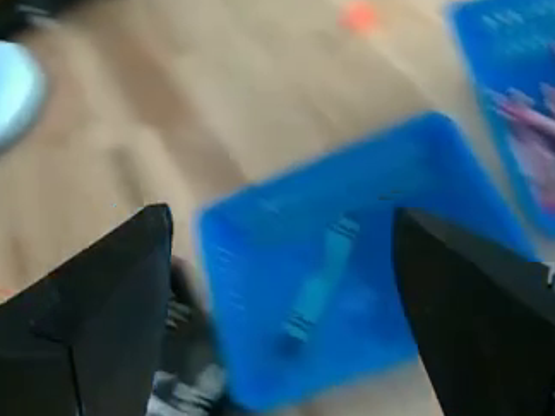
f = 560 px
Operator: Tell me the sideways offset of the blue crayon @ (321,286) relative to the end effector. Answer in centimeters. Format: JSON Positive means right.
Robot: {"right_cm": 3.9}
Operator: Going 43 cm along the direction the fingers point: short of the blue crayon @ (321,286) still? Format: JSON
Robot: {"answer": false}
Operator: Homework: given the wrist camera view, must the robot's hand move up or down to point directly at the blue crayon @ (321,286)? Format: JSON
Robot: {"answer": "down"}
